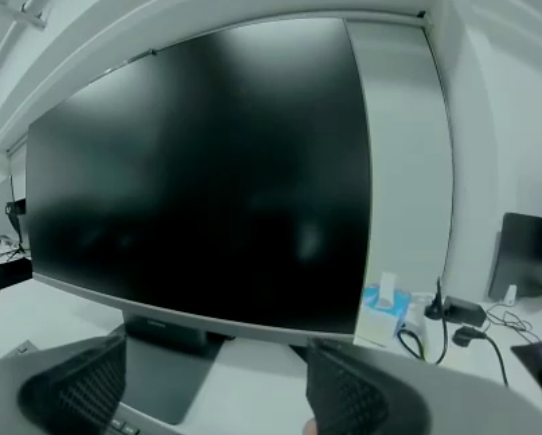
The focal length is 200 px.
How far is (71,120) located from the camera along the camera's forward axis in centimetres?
19.6

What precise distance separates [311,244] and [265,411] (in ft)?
0.71

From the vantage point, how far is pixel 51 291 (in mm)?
365

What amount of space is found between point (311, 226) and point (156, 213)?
153mm

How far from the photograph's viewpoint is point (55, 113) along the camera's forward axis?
0.20 metres

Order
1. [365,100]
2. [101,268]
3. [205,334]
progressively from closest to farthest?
1. [365,100]
2. [101,268]
3. [205,334]

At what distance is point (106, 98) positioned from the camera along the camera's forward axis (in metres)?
0.19

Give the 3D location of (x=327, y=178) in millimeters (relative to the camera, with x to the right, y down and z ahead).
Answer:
(48, -33, 176)

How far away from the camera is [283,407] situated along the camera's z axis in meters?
0.20

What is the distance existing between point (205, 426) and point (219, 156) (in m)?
0.30

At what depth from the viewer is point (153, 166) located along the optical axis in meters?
0.19

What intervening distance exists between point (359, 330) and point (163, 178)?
16.42 inches

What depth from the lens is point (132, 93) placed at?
0.19 meters

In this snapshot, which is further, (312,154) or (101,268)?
(101,268)

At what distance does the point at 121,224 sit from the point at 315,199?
0.21 m

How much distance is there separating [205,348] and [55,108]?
48.6cm

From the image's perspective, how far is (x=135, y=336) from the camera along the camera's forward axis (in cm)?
27.5

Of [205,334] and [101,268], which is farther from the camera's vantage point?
[205,334]

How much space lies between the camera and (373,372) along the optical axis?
0.171ft

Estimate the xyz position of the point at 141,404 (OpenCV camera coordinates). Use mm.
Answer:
(-141, 230, 153)

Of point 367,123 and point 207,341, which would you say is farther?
point 207,341

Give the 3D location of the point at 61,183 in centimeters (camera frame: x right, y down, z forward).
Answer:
(-30.5, -6.1, 20.1)

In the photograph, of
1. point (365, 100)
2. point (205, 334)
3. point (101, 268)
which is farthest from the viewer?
point (205, 334)
